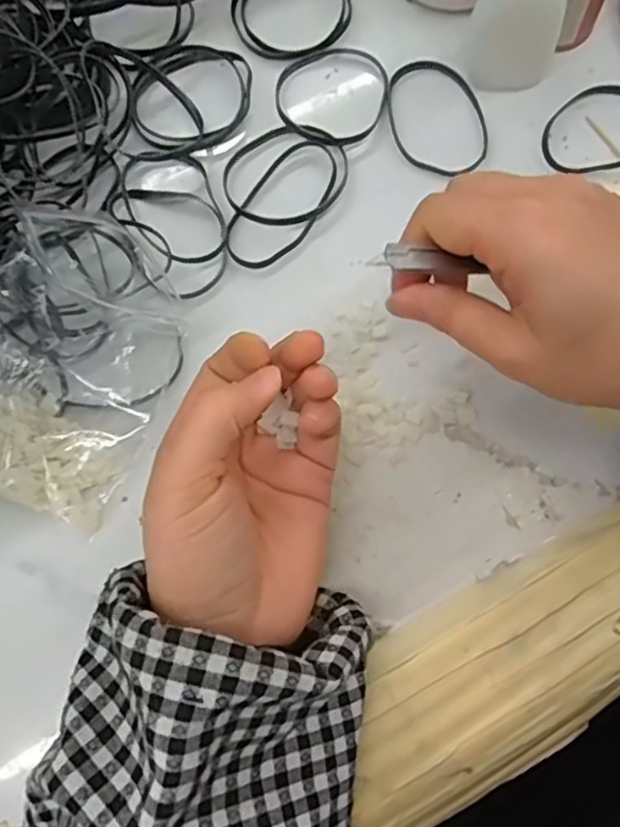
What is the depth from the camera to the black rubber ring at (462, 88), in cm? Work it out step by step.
Edge pixels: (436, 61), (437, 175)
Physical span parallel to the image plane ≈ 6.0 cm
Span in the image = √((437 − 436)² + (175 − 61)²) = 114 px
Focal length ≈ 630 px
Distance from the camera = focal length × physical span / span in the image = 630 × 6.0 / 114 = 33.2 cm
